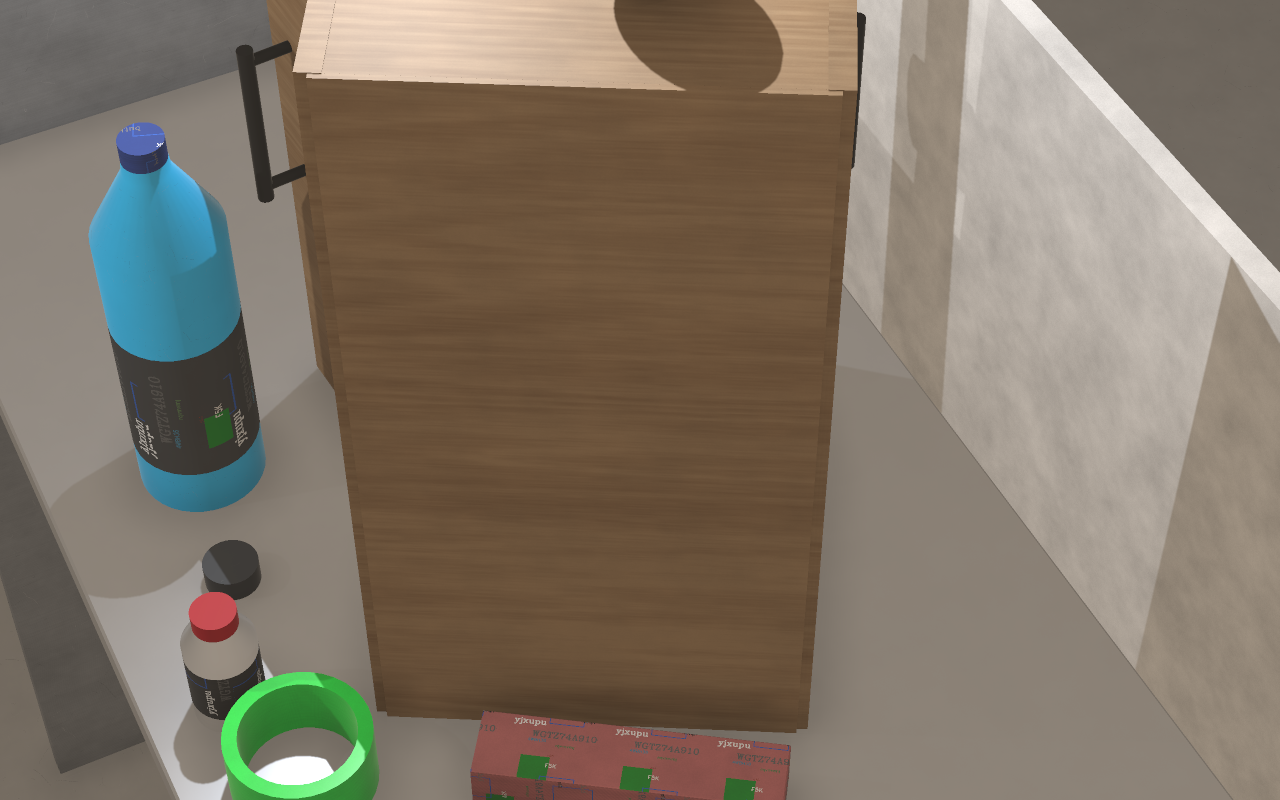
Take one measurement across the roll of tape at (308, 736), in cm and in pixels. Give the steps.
Physical span ≈ 9.6 cm
Edges: (221, 736), (374, 736)
Span in pixels = 374 − 221 = 153 px
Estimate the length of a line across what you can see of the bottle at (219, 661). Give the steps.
Physical span ≈ 4.7 cm
Edges: (185, 669), (259, 652)
Span in pixels = √((259 − 185)² + (669 − 652)²) = 76 px
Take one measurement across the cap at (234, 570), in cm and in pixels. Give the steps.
Physical span ≈ 3.8 cm
Edges: (203, 570), (260, 570)
Span in pixels = 260 − 203 = 57 px
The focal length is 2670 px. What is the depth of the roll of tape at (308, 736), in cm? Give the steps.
Depth = focal length × physical span / span in pixels = 2670 × 9.6 / 153 = 167.5 cm
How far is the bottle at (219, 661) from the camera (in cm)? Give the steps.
Depth = focal length × physical span / span in pixels = 2670 × 4.7 / 76 = 165.1 cm
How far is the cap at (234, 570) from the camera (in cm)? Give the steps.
Depth = focal length × physical span / span in pixels = 2670 × 3.8 / 57 = 178.0 cm
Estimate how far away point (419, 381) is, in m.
1.492
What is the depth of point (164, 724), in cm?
173.6
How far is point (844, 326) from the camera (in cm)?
196.9
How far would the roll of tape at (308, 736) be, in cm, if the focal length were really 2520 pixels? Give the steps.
Depth = focal length × physical span / span in pixels = 2520 × 9.6 / 153 = 158.1 cm
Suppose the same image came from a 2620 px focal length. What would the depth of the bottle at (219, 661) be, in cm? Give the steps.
Depth = focal length × physical span / span in pixels = 2620 × 4.7 / 76 = 162.0 cm
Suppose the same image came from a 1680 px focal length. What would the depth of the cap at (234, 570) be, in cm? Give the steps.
Depth = focal length × physical span / span in pixels = 1680 × 3.8 / 57 = 112.0 cm
